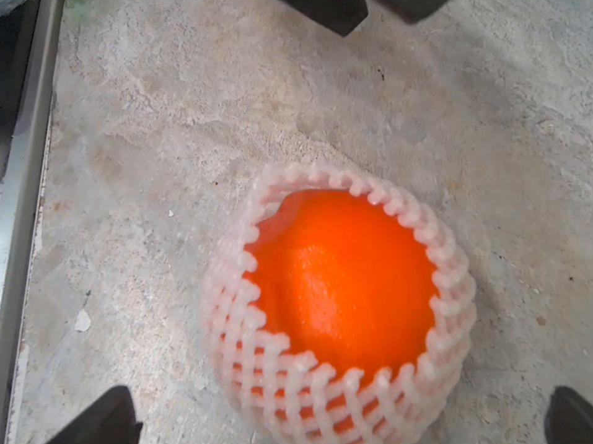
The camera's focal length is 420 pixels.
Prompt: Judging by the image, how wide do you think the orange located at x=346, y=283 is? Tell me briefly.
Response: I'd say 55 millimetres.

